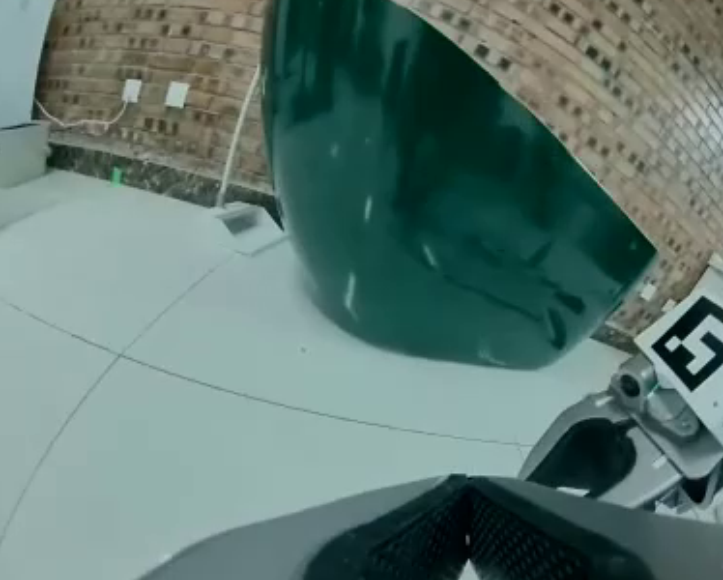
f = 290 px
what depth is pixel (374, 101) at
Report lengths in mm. about 393 mm
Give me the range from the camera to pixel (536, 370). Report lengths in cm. about 78 cm
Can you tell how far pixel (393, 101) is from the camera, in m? about 0.39 m
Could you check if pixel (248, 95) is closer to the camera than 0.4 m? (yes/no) no
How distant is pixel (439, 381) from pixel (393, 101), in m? about 0.55 m
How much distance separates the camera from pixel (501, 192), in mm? about 431 mm
